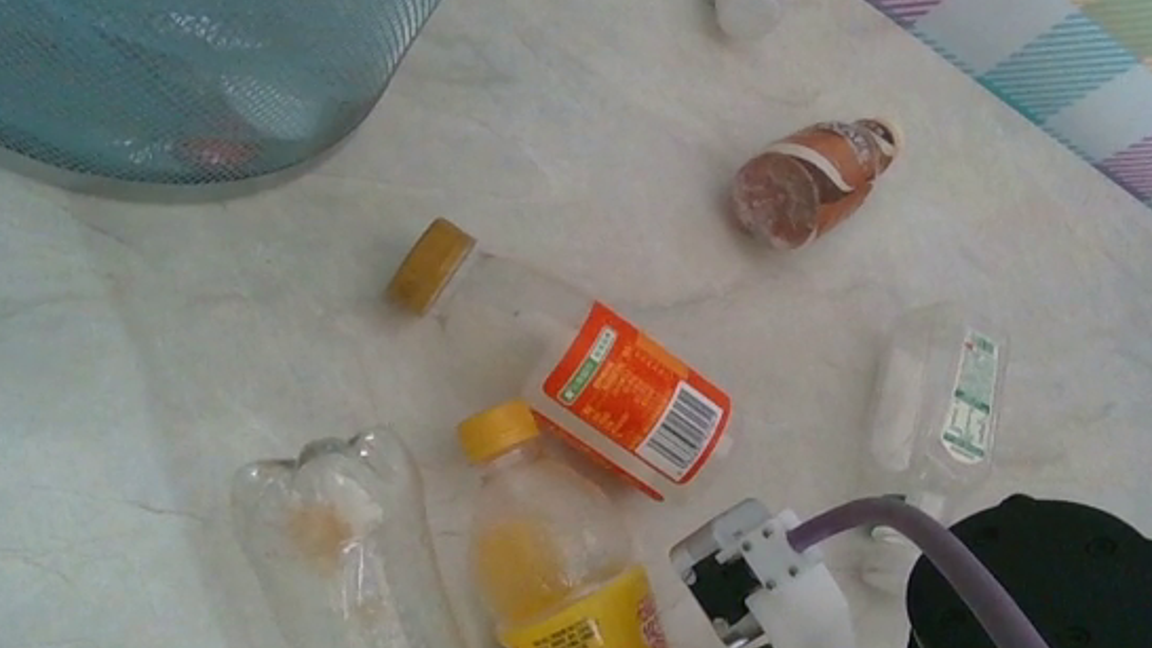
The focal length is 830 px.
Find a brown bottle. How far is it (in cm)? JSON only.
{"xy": [811, 178], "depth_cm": 43.6}
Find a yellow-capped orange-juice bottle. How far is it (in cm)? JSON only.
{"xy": [562, 583], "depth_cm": 32.5}
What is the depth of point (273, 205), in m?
0.343
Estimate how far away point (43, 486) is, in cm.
27.5
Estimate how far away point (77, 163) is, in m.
0.286
